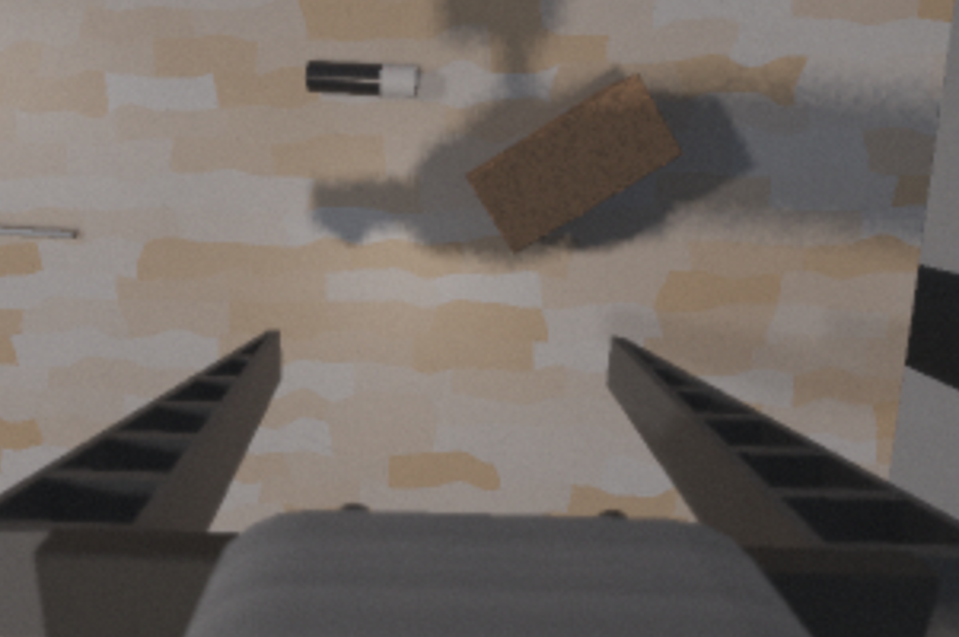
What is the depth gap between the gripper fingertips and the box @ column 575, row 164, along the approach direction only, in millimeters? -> 74 millimeters
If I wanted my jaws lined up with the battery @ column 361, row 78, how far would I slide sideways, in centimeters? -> left by 3 centimeters
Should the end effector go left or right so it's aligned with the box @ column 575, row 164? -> right
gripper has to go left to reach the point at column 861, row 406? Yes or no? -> no
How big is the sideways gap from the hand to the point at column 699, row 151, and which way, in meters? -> right by 0.12 meters
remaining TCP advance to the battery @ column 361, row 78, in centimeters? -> 11 centimeters
